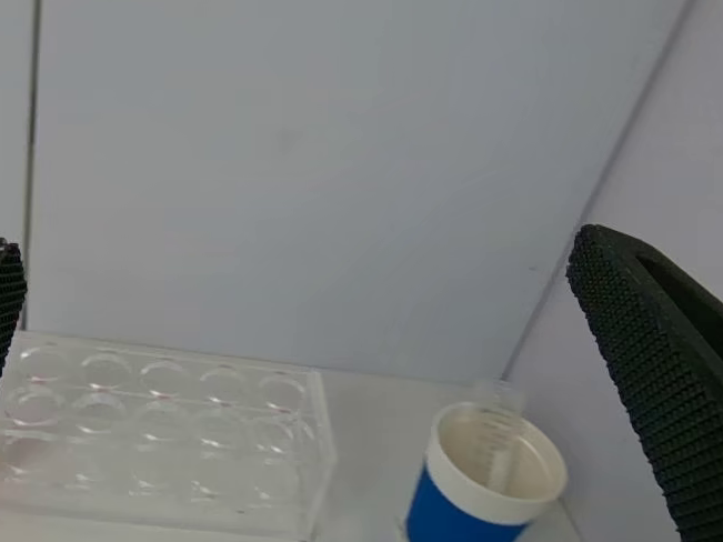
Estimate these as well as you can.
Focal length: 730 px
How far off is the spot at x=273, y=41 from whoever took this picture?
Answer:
approx. 0.452 meters
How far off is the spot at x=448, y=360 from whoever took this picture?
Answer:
approx. 0.622 meters
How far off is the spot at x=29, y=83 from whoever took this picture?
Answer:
approx. 0.434 meters
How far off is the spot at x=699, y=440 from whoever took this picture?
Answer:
approx. 0.097 meters
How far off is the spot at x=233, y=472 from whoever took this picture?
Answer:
approx. 0.450 meters
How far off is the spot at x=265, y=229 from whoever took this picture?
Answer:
approx. 0.523 meters
